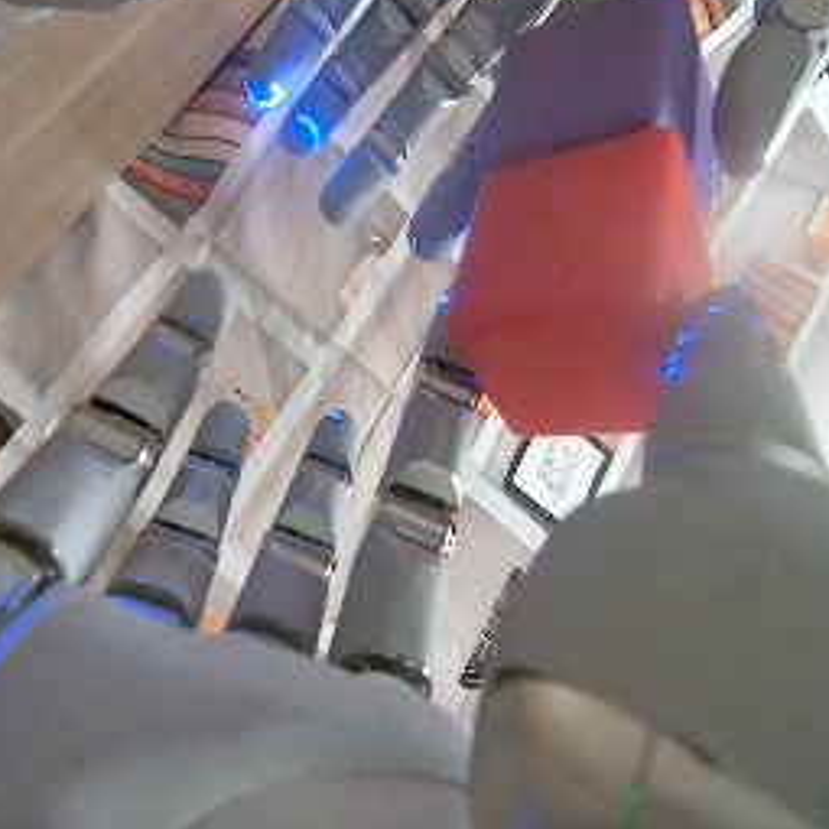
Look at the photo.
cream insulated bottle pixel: Not in this picture.
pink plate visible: No.
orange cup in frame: No.
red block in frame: Yes.
